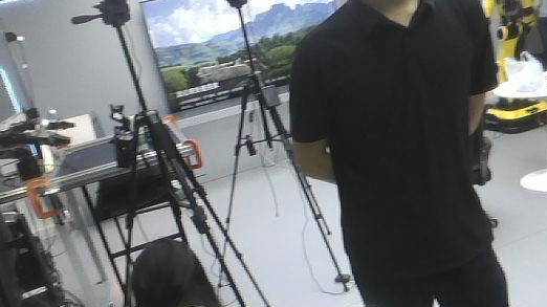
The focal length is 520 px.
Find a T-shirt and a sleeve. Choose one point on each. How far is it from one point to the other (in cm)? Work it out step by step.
T-shirt: pixel (383, 89), depth ≈ 101.5 cm
Sleeve: pixel (308, 107), depth ≈ 106.0 cm
Gap in the image plane ≈ 14.9 cm
Depth gap = 106.0 - 101.5 = 4.5 cm
Straight-line distance = sqrt(gap in the image plane^2 + depth gap^2) = sqrt(14.9^2 + 4.5^2) = 15.6 cm
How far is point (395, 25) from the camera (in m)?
0.982
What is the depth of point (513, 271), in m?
2.712
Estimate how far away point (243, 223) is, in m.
4.156
